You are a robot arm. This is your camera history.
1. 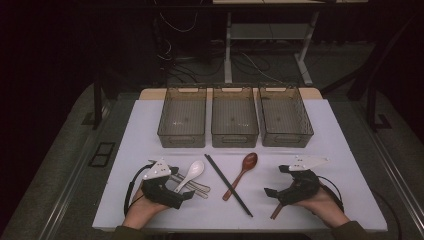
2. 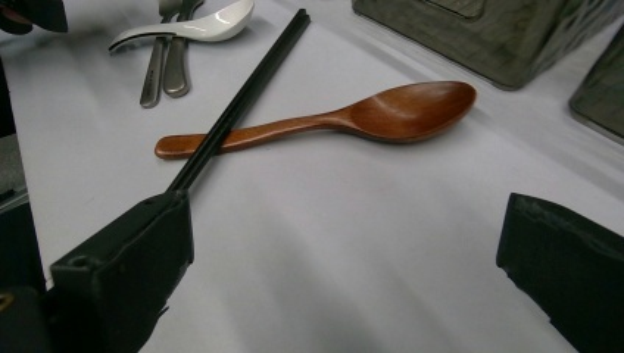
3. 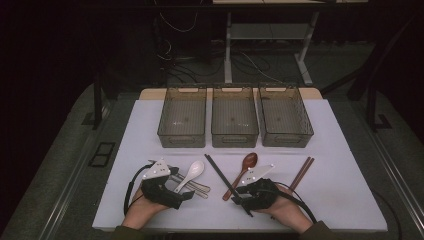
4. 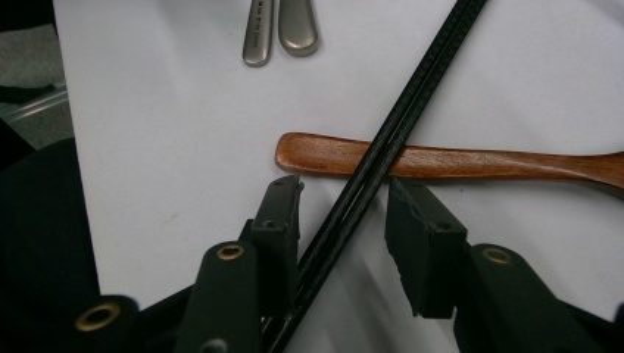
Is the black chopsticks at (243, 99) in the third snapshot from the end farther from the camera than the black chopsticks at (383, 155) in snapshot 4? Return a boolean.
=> True
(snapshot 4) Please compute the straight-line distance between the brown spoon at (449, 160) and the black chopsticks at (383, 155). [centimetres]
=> 2.2 centimetres
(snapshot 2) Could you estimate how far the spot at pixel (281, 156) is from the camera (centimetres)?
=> 18.3 centimetres
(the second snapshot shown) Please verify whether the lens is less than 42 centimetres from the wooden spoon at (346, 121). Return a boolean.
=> True
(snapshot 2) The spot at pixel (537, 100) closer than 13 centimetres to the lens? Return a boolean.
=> False
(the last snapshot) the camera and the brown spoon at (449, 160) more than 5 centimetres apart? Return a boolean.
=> True
